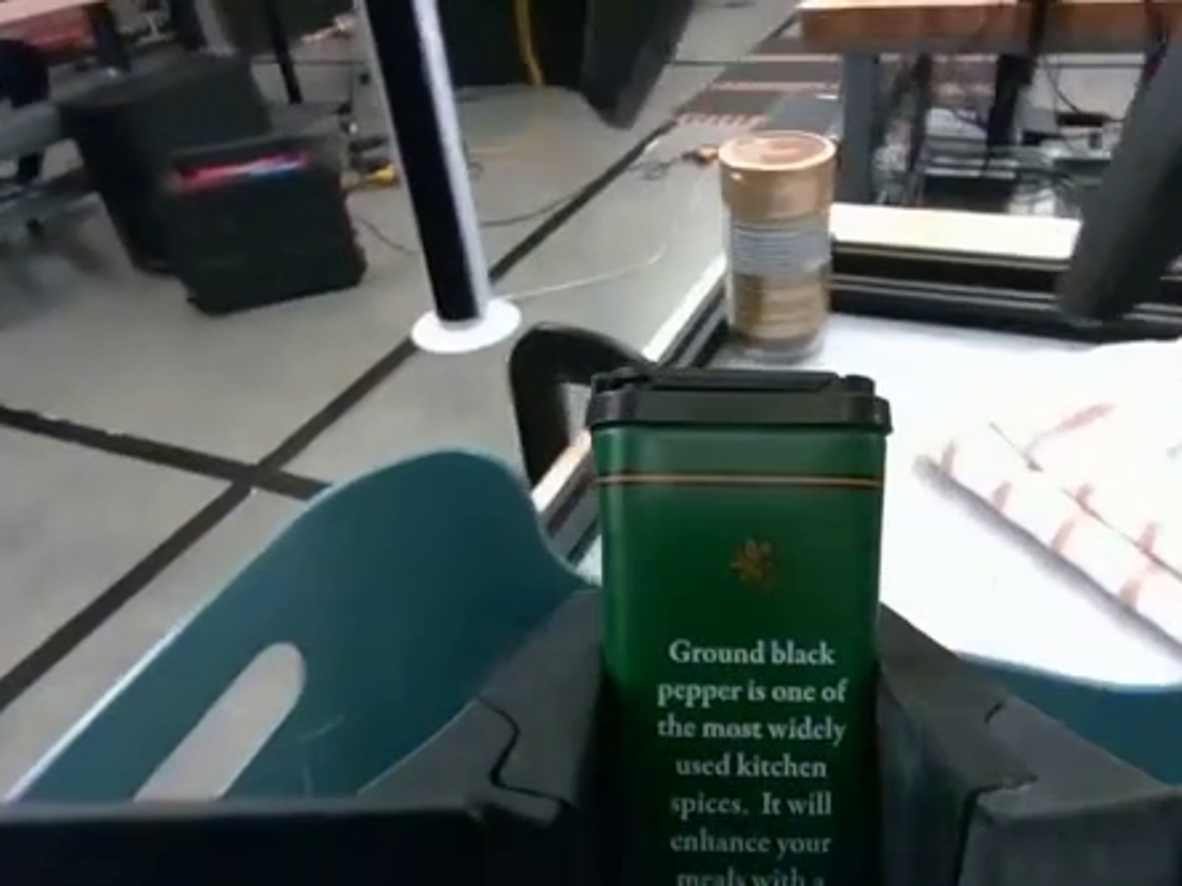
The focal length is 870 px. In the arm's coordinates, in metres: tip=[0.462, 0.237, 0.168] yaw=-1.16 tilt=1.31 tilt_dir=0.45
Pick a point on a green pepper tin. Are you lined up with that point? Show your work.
Green pepper tin: at (738, 653)
Spot straight below the gripper: (718, 636)
Gap right in the picture ≈ 0.001 m
Gap up in the picture ≈ -0.019 m
Picture right, in the arm's axes = (cos(yaw), sin(yaw)) = (cos(-1.16), sin(-1.16)) = (0.399, -0.917)
Picture up, in the arm's axes = (-sin(yaw), cos(yaw)) = (0.917, 0.399)
Move = gap right × picture right + gap up × picture up = 0.001 × (0.399, -0.917) + (-0.019) × (0.917, 0.399) = (-0.017, -0.008) m
Target = tip + move = (0.462, 0.237) + (-0.017, -0.008) = (0.445, 0.229) m
Length of the move = √((-0.017)² + (-0.008)²) = 0.019 m
Lined up (within 0.02 m)? 0.019 < 0.02, so yes
